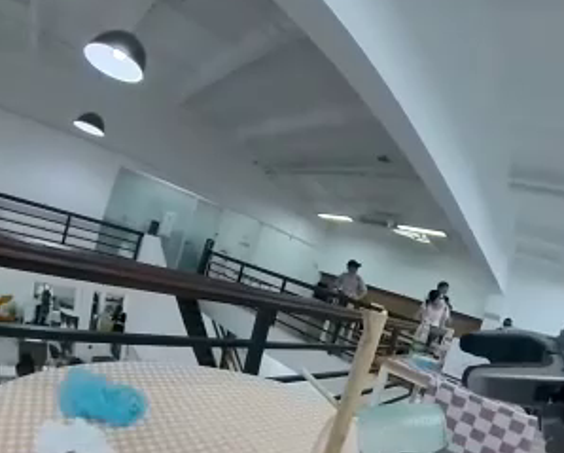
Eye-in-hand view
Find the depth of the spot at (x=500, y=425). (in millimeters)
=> 912
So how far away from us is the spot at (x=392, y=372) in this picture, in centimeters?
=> 148.9
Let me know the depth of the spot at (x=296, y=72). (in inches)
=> 161.1
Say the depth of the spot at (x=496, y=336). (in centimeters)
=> 23.5
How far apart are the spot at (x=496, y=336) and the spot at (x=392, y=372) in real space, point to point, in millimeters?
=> 1520
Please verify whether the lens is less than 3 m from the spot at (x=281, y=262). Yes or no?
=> No.
